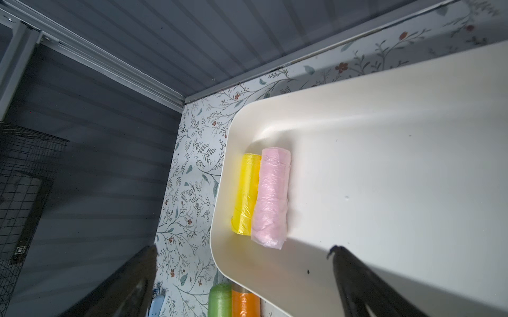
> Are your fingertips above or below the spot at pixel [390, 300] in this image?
Above
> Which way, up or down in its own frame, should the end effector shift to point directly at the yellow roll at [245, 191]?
Down
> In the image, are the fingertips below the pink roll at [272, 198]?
Yes
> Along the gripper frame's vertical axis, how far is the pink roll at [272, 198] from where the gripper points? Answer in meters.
Down 0.083 m
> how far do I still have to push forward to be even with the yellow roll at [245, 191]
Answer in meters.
Approx. 0.183 m
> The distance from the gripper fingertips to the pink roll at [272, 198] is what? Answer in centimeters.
Approx. 17.4 cm
